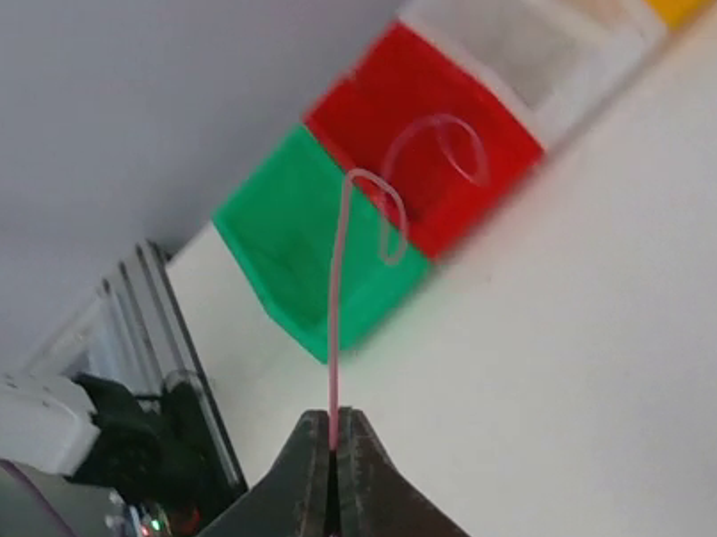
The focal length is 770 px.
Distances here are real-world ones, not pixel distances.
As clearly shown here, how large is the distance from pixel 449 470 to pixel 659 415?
0.151 meters

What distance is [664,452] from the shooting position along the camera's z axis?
474 mm

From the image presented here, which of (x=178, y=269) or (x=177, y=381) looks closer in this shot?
(x=177, y=381)

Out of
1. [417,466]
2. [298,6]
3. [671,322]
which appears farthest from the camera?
[298,6]

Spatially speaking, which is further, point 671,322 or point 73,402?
point 73,402

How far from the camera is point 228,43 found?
782mm

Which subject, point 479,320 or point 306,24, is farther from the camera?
point 306,24

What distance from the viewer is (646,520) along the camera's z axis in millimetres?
462

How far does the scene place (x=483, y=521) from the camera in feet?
1.705

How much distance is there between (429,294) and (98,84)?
388mm

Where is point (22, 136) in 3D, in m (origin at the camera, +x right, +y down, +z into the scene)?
(-0.329, -0.129, 0.753)

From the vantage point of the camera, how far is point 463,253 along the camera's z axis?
0.626 metres

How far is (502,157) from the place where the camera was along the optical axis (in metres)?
0.586

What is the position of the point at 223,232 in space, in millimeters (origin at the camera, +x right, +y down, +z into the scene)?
(-120, -31, 683)

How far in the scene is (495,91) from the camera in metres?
0.576

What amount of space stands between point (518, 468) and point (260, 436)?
245mm

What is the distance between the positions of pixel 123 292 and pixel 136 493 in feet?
0.954

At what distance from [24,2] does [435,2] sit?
374mm

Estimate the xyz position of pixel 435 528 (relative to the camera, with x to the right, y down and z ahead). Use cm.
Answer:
(0.9, 2.9, 8.5)

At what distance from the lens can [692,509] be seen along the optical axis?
17.75 inches

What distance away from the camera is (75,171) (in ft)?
2.627

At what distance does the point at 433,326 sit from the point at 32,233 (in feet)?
1.546

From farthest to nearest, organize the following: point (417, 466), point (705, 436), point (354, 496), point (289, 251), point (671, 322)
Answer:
point (289, 251) → point (417, 466) → point (671, 322) → point (705, 436) → point (354, 496)
